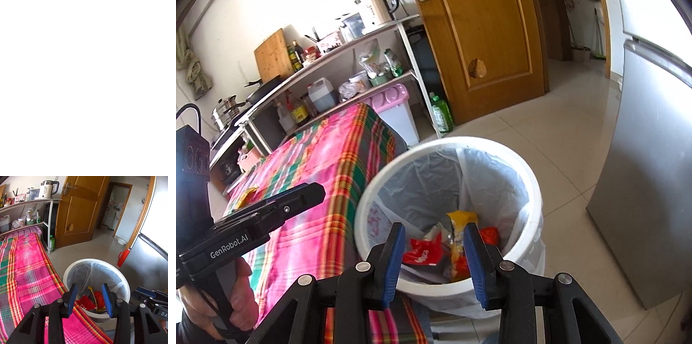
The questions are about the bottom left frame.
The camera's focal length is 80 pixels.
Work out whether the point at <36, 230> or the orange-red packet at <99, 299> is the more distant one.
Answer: point at <36, 230>
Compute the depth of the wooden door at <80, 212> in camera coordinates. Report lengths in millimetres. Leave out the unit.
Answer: 1039
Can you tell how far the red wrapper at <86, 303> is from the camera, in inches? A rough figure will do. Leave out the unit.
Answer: 11
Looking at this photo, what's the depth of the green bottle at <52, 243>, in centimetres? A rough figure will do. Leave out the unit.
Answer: 102
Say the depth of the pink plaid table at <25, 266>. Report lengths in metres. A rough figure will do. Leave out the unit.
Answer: 0.18
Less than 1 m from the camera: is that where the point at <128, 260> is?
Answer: Yep
